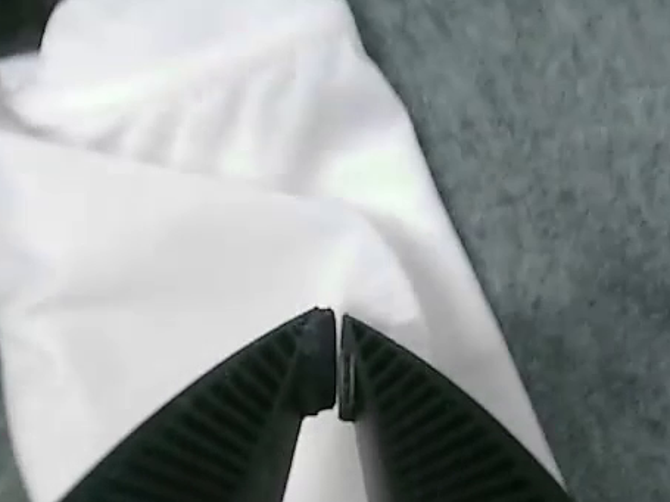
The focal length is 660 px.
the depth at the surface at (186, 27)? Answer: In camera coordinates, the surface at (186, 27) has a depth of 16.3 centimetres.
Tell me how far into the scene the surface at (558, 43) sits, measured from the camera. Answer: The surface at (558, 43) has a depth from the camera of 18.3 centimetres.
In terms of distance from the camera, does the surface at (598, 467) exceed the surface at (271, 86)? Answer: Yes.
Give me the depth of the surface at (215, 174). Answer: In this image, the depth of the surface at (215, 174) is roughly 15.7 centimetres.
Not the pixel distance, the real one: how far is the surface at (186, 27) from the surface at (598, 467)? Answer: The real-world distance between the surface at (186, 27) and the surface at (598, 467) is approximately 16.0 centimetres.
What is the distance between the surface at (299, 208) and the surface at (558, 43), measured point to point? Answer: In the real scene, the surface at (299, 208) and the surface at (558, 43) are separated by 9.1 centimetres, point to point.
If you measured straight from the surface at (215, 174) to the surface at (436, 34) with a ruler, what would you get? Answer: A straight line from the surface at (215, 174) to the surface at (436, 34) would be 7.2 centimetres long.
